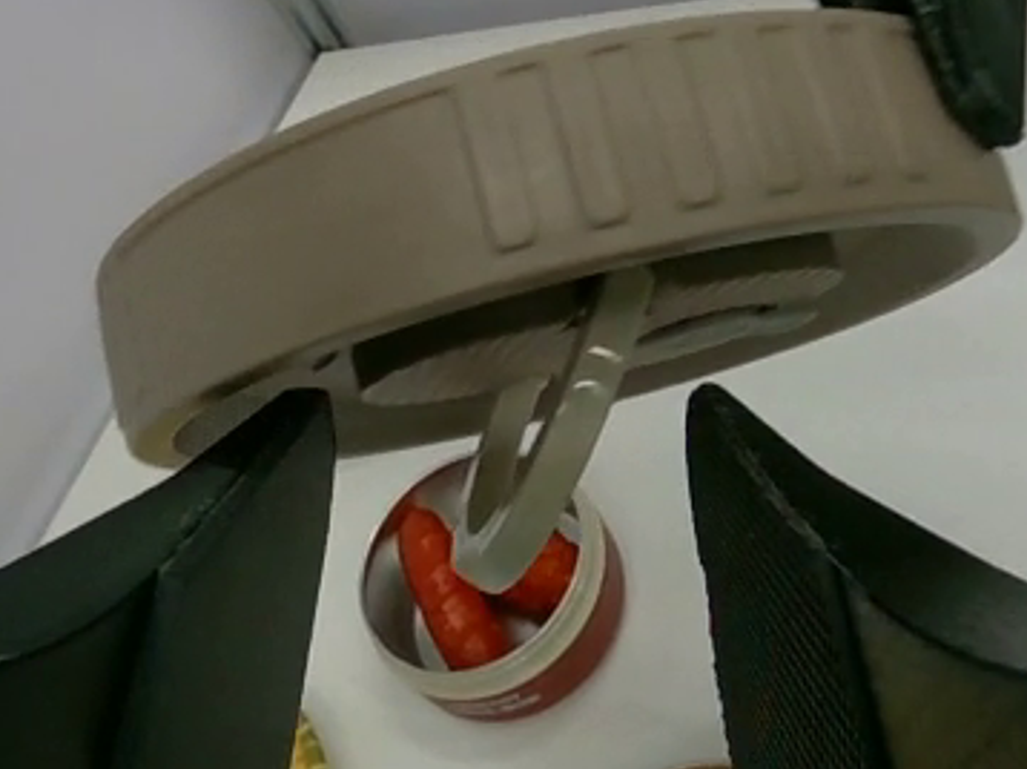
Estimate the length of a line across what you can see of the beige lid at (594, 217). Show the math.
Physical span ≈ 9.4 cm
Endpoints: (104, 338), (957, 128)
Span in pixels = √((957 - 104)² + (338 - 128)²) = 878 px
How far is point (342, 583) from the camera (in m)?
0.581
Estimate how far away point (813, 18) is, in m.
0.107
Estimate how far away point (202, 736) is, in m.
0.088
